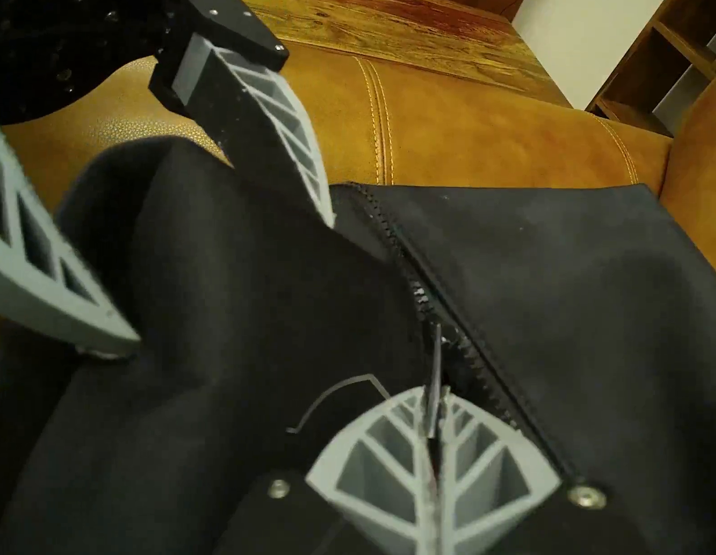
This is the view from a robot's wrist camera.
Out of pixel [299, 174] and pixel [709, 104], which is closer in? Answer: pixel [299, 174]
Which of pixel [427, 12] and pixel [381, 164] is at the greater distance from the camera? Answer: pixel [427, 12]
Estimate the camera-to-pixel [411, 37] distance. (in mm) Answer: about 899 millimetres
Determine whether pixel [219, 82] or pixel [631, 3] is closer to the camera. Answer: pixel [219, 82]
